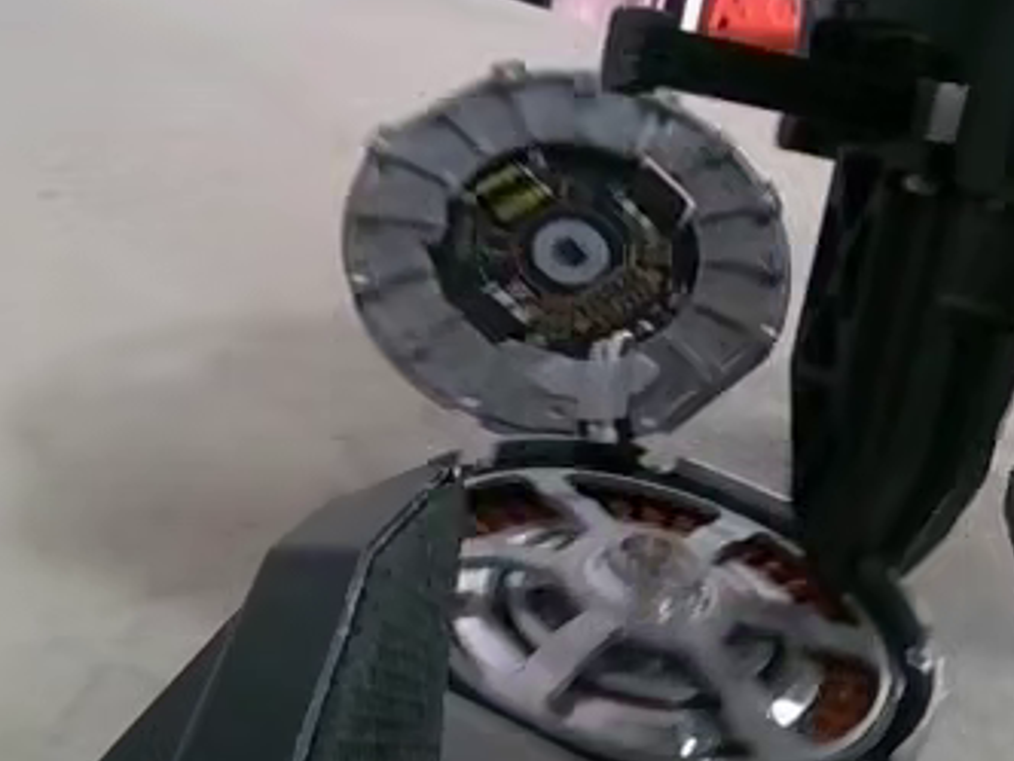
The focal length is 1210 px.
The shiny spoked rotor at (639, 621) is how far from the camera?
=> 17.7 cm
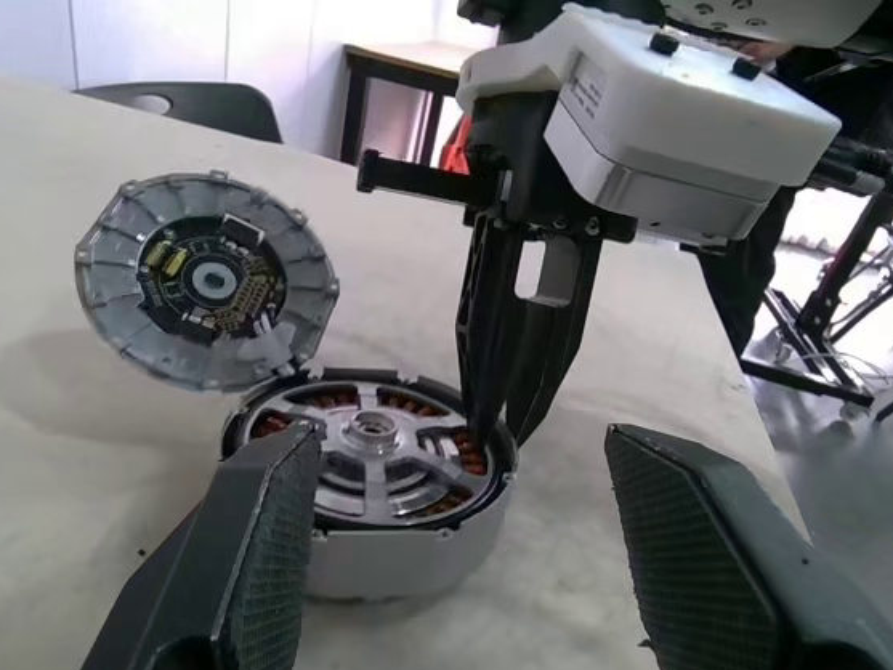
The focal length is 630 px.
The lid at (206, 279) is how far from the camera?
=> 20.4 cm
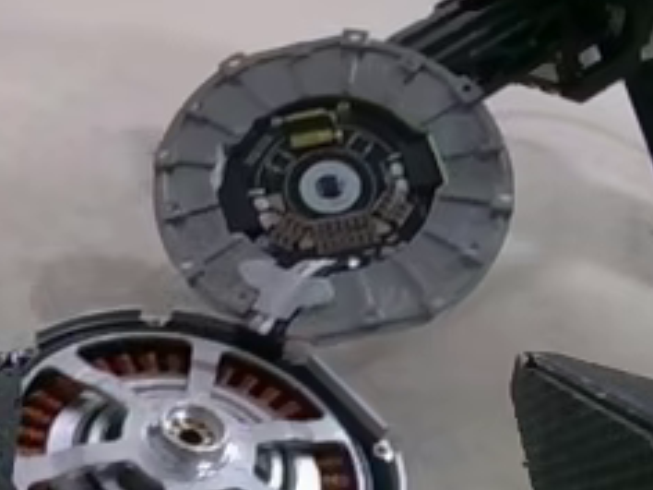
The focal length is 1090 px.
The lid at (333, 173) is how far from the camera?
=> 26.1 cm
